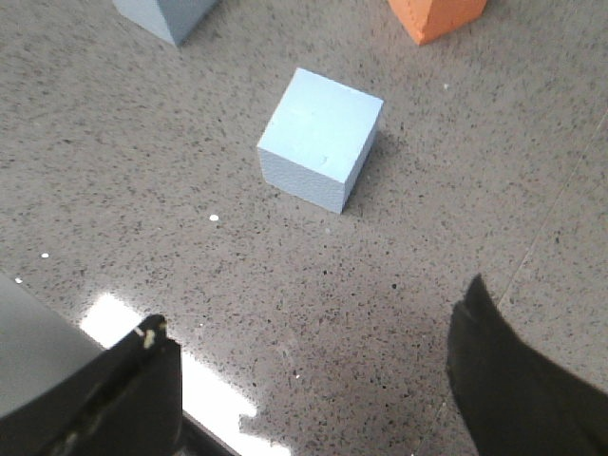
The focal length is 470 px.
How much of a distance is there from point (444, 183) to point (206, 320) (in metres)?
0.19

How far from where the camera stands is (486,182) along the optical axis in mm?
338

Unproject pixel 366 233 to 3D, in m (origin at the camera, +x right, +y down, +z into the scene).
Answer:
(0.045, 0.011, 0.327)

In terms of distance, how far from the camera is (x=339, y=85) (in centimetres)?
29.3

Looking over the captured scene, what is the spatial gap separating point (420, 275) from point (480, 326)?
0.22m

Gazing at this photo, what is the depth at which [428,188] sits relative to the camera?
33.7 cm

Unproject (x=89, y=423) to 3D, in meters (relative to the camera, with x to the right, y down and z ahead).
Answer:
(-0.033, 0.032, 0.074)

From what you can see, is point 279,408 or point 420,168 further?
point 420,168

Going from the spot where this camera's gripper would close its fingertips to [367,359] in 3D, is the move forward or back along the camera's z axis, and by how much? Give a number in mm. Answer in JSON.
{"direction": "forward", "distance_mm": 184}

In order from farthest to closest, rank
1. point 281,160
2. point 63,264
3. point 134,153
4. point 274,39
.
point 274,39 > point 134,153 > point 63,264 > point 281,160

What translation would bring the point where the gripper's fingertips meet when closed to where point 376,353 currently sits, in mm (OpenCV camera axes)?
(46, 56, 185)

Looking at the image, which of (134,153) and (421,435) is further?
(134,153)

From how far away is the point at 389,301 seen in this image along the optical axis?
312mm

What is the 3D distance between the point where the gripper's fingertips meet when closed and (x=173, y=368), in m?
0.03

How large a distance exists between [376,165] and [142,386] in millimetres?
272

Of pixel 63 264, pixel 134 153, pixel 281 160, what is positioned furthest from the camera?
pixel 134 153

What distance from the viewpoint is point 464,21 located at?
37.3 cm

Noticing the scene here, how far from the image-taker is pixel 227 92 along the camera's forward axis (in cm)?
36.2

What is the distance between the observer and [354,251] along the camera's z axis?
1.058 feet

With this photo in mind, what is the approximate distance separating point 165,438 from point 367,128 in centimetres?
21.7

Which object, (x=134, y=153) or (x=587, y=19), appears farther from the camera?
(x=587, y=19)

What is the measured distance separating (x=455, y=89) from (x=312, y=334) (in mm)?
214

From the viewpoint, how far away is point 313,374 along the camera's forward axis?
29.8 centimetres

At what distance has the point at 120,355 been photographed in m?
0.09

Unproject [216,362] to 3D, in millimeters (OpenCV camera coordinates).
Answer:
(-55, 93, 301)

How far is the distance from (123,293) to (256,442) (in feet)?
0.42

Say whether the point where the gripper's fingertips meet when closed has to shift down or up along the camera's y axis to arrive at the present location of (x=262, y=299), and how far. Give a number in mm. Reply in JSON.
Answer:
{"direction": "down", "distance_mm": 23}
